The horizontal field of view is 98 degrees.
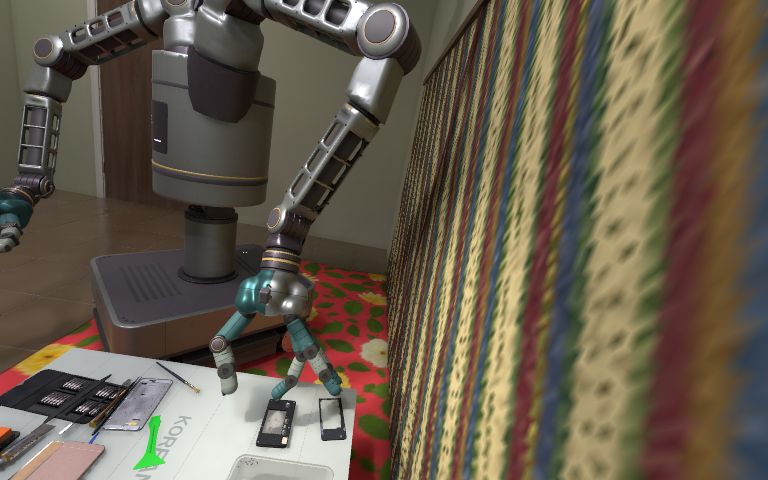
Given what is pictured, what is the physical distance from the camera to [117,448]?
0.605 metres

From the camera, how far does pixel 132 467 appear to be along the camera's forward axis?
58.0cm

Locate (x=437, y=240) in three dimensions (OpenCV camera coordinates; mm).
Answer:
(143, 1, 891)

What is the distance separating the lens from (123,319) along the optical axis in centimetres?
90.3

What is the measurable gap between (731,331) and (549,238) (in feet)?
0.617

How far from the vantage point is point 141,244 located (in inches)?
79.74

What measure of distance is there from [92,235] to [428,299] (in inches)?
86.96

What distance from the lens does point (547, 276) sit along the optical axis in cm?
34.1

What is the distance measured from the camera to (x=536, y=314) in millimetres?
347

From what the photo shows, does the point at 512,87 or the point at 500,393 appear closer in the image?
the point at 500,393

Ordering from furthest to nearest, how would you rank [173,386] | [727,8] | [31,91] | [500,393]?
[31,91]
[173,386]
[500,393]
[727,8]

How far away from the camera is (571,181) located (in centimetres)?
33.1

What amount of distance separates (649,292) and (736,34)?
159 millimetres

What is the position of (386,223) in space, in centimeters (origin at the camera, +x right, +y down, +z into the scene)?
(2.1, -13.8, 279.3)

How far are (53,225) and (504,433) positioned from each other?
108.11 inches

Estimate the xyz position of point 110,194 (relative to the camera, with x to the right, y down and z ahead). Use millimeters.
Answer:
(-2229, -371, 2719)

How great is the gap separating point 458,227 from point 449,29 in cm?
122.1

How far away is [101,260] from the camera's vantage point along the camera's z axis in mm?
1181

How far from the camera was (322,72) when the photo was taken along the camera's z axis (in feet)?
8.086

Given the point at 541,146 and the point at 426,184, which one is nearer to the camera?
the point at 541,146

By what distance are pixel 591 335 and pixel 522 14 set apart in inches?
21.57

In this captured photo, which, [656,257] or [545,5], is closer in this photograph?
[656,257]

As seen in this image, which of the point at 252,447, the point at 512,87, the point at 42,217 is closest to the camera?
the point at 512,87
